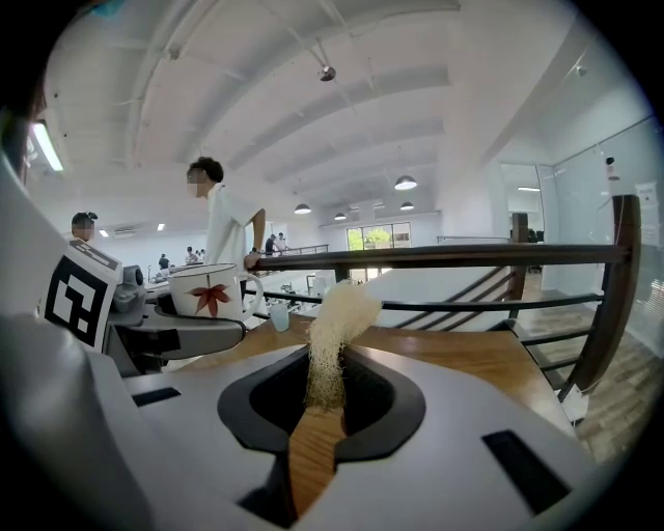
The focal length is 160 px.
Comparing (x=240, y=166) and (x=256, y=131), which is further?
(x=240, y=166)

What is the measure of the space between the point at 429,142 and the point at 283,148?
3.814m

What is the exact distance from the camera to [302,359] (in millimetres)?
84

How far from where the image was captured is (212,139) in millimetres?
2381

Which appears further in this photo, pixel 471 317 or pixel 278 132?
pixel 278 132

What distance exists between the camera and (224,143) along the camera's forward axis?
2.652 meters

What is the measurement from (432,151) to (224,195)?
5.247 metres

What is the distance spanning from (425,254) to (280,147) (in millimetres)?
4299

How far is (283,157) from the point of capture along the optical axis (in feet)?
11.949

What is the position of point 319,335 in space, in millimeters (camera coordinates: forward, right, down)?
(96, -6, 43)

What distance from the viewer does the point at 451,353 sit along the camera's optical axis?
1.156ft

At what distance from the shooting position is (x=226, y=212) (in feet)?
2.745

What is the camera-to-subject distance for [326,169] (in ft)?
14.490

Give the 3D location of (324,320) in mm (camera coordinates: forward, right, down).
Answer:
(100, -3, 35)

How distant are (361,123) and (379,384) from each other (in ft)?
14.155

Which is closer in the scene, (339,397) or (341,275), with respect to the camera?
(339,397)

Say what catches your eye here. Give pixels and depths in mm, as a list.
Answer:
- small teal cup (279, 317): 633 mm
- scrubber (335, 333): 96 mm

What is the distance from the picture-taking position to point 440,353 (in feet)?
1.197
